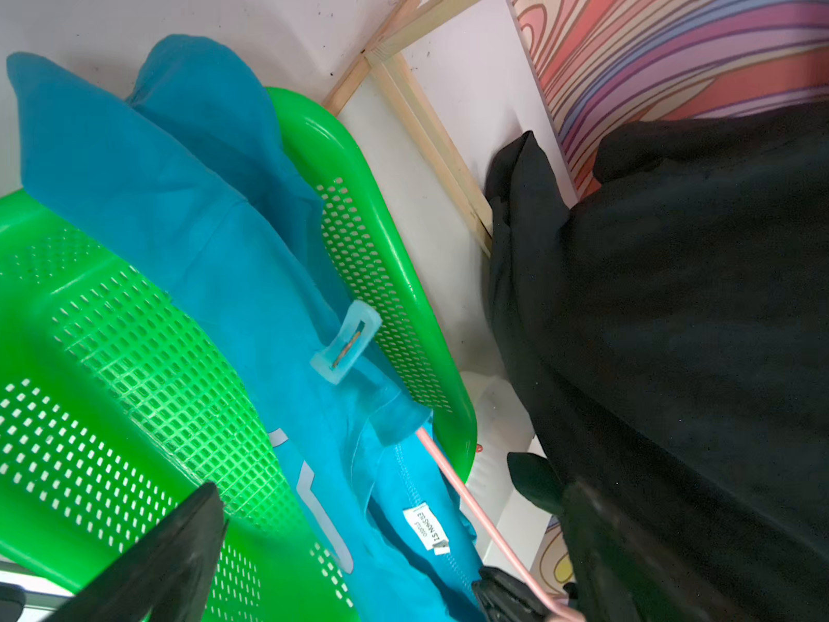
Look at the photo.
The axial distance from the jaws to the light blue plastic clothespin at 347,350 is 8.2 centimetres.
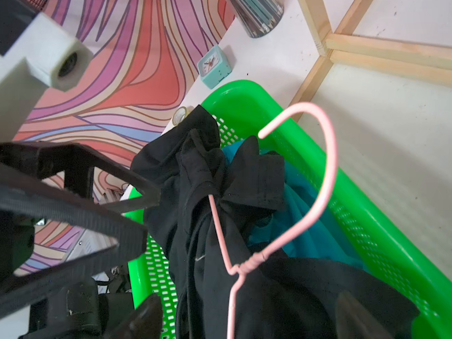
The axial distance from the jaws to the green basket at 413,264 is 4.9 centimetres.
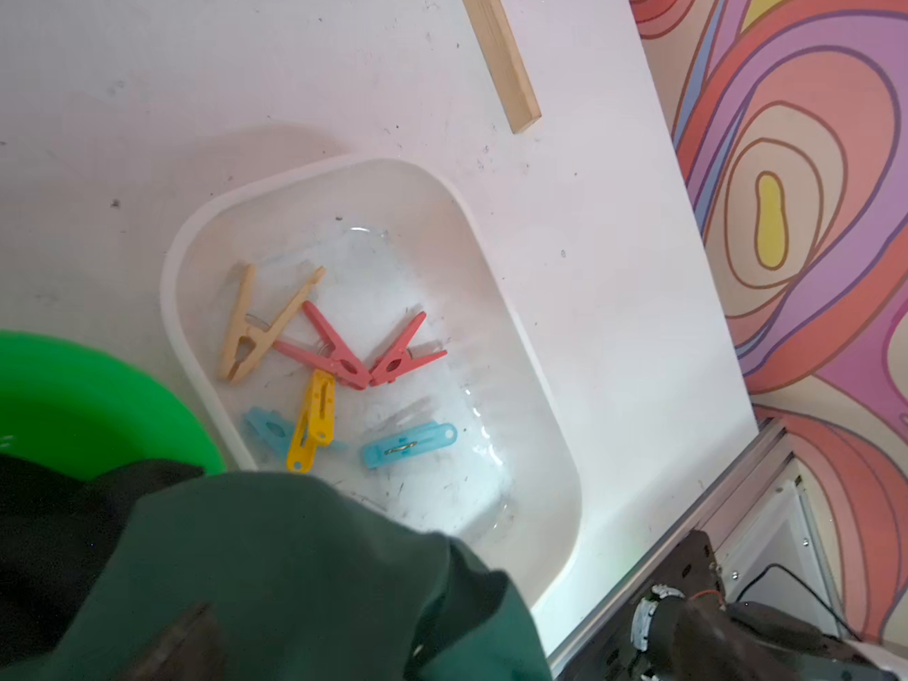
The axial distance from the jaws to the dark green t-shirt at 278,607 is 1.4 centimetres.
